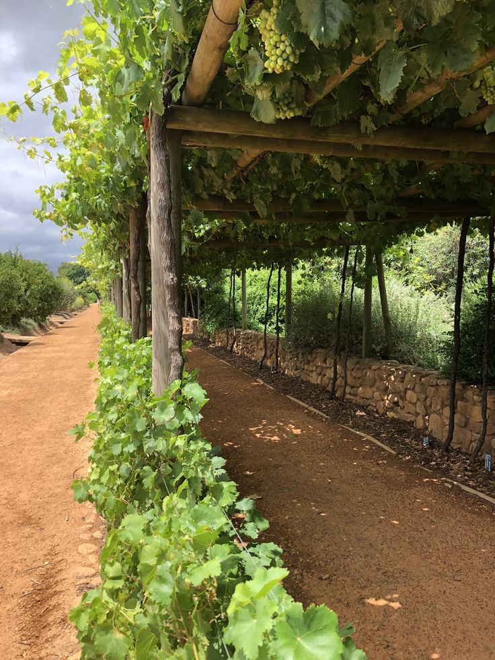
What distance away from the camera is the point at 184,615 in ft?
3.96

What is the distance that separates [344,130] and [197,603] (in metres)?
2.68

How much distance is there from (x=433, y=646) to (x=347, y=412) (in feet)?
15.3

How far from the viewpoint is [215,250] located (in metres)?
11.4

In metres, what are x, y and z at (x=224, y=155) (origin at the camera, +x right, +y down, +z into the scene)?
(-0.18, -1.41, 3.75)

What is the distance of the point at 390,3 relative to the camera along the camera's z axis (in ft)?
5.40

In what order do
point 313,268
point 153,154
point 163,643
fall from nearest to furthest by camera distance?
point 163,643, point 153,154, point 313,268

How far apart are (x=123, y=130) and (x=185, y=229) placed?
260 cm

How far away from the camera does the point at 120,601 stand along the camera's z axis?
1.53 meters

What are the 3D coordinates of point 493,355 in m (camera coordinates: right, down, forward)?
(2.65, 0.27, 5.00)

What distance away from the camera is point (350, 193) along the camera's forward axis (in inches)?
214

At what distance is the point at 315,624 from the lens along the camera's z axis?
0.94 meters

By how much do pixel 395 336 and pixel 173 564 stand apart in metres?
7.23

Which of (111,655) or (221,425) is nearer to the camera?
(111,655)

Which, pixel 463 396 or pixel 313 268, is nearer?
pixel 463 396

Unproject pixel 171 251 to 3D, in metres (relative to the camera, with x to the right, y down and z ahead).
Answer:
(-0.44, -0.46, 2.73)

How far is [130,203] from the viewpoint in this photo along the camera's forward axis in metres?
4.89

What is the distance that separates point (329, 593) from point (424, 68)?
2878 mm

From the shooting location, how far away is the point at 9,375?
10.8 metres

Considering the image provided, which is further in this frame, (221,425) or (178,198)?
(221,425)

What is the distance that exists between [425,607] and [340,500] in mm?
1428

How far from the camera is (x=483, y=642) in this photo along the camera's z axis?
7.88 feet

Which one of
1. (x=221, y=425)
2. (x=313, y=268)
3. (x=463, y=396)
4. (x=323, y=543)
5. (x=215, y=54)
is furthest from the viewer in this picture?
(x=313, y=268)
